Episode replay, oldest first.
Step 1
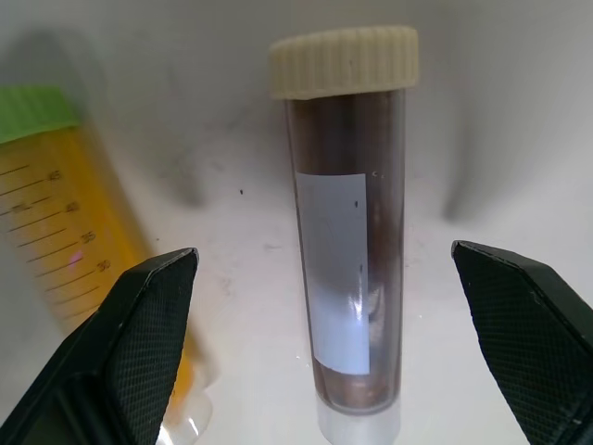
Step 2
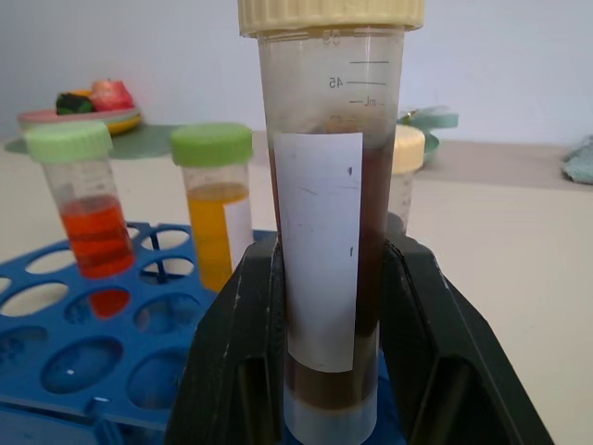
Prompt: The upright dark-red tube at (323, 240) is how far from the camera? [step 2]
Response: about 75 mm

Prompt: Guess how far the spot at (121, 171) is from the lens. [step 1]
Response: about 113 mm

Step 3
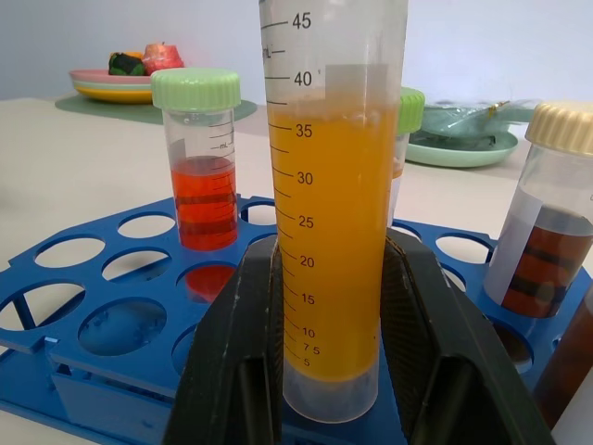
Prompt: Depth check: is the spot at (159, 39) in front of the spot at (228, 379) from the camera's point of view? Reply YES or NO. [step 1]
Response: YES

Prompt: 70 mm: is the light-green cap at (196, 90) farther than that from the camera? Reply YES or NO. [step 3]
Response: YES

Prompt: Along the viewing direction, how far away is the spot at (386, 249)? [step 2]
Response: about 82 mm

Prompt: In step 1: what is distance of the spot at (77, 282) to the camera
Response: about 105 mm

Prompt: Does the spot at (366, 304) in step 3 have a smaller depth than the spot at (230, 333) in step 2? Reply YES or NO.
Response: NO

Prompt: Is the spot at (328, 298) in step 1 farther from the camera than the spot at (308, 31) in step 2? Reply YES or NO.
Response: YES

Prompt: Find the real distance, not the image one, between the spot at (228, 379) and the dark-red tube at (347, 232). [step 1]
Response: about 89 mm

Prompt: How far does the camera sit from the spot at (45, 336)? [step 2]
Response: about 164 mm

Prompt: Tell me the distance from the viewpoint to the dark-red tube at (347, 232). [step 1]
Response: about 87 mm

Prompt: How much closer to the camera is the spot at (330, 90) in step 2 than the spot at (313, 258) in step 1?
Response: 22 mm

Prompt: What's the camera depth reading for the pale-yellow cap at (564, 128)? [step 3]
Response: about 130 mm

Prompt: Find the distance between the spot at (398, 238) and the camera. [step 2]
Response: about 84 mm

